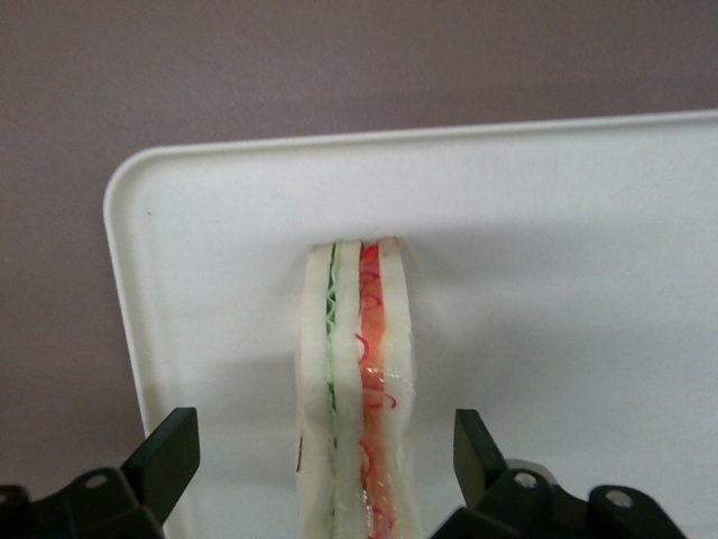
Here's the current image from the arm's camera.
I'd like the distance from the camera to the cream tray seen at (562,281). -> 23.9cm
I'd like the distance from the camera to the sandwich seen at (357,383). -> 17.1cm
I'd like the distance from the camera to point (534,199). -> 22.9cm
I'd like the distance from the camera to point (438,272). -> 23.6cm
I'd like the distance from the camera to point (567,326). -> 24.5cm
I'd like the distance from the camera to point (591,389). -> 25.4cm
